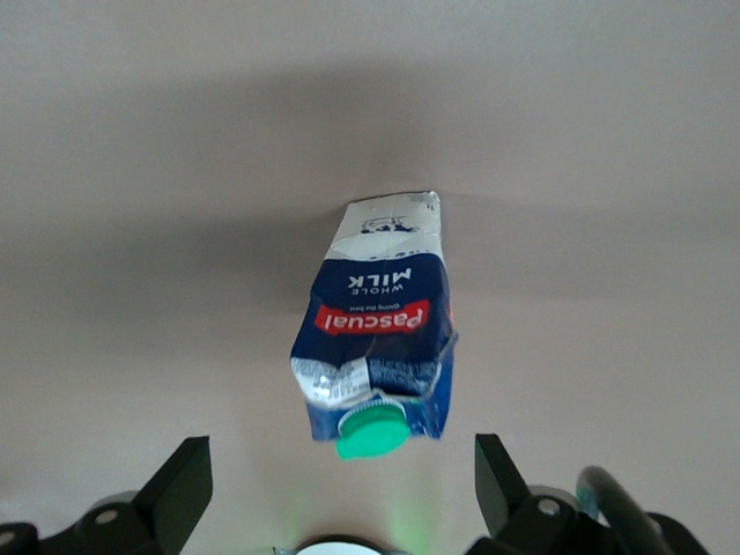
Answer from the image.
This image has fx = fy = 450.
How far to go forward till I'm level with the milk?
roughly 1.8 in
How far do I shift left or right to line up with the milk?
right by 0.5 in
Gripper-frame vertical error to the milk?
up by 1.1 in
